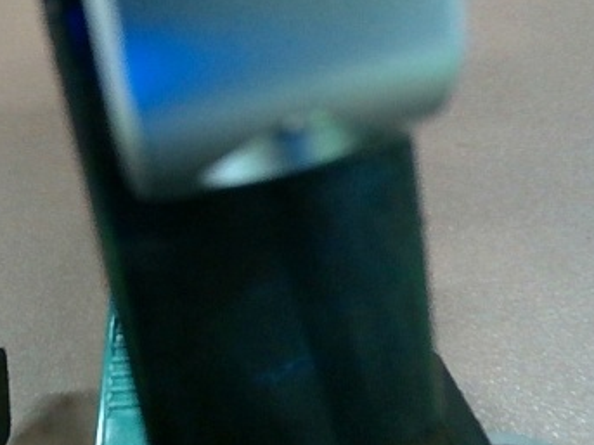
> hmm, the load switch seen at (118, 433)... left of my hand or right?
For the load switch seen at (118, 433), it's left.
